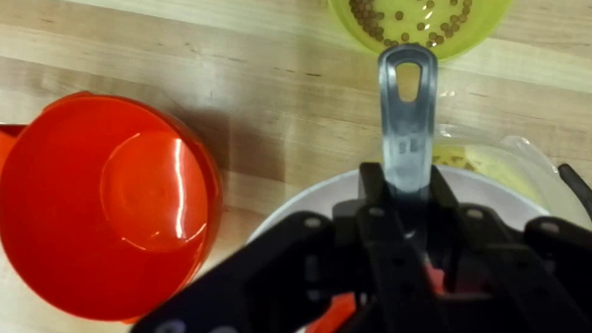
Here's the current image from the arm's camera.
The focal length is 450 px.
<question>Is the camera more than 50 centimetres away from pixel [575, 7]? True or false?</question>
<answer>false</answer>
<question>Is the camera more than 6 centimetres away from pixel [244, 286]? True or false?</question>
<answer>true</answer>
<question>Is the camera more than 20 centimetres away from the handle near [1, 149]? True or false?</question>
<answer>true</answer>
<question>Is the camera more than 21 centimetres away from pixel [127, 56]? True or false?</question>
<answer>true</answer>
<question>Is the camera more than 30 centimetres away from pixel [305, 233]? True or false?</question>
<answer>false</answer>
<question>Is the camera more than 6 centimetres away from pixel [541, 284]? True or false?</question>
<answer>true</answer>
